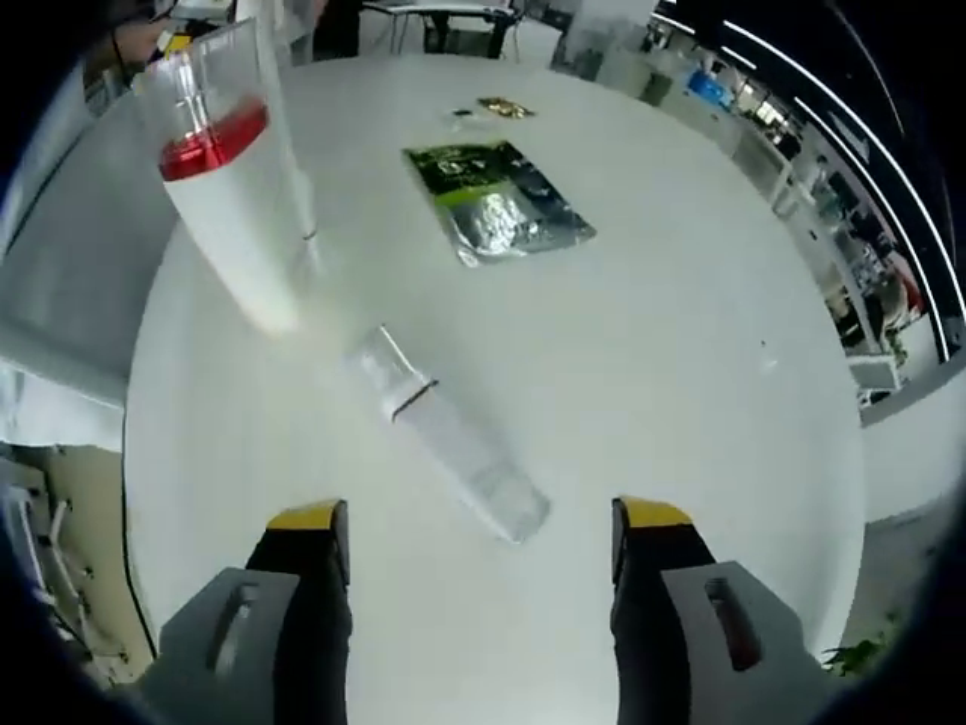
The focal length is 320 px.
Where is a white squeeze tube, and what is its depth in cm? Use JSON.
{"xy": [494, 487], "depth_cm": 13.1}
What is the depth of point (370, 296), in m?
0.187
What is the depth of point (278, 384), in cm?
15.6
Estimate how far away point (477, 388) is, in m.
0.178
